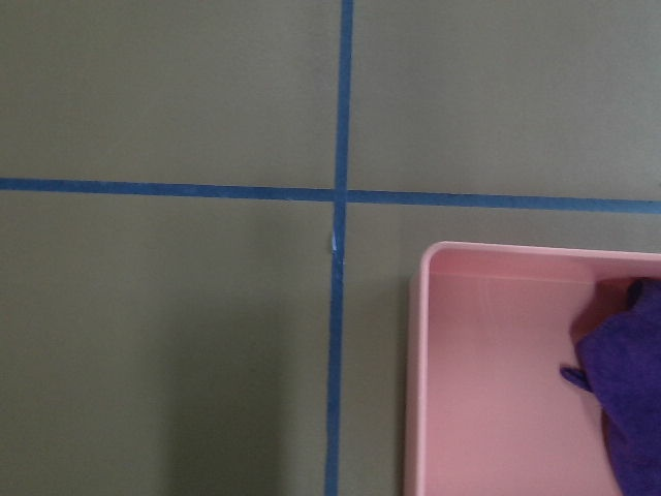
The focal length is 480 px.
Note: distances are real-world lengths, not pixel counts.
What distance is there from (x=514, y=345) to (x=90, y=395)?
13.03 inches

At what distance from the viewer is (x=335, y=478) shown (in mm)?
361

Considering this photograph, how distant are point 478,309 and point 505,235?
63 millimetres

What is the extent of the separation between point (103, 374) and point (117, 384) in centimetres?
1.3

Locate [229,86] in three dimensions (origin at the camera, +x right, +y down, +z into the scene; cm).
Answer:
(-8.4, -13.3, 39.6)

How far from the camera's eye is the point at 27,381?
371mm

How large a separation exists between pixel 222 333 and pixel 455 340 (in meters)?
0.18

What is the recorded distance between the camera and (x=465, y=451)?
36.0 centimetres

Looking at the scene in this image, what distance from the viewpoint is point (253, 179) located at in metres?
0.39

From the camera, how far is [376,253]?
37.9 cm

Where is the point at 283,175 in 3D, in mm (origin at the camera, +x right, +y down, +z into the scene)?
(-39, -58, 387)

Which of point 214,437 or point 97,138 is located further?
point 97,138

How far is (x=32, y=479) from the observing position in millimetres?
363

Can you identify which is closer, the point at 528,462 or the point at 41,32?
the point at 528,462

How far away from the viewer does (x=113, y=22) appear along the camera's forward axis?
40.3 centimetres

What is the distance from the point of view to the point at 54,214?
1.265 feet

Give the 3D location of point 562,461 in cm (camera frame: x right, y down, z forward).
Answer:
(17.4, 16.2, 36.0)

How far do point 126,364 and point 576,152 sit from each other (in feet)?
1.30

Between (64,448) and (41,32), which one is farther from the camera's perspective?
(41,32)

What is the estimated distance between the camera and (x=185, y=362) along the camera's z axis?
37.2 cm

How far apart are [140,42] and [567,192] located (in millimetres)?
372
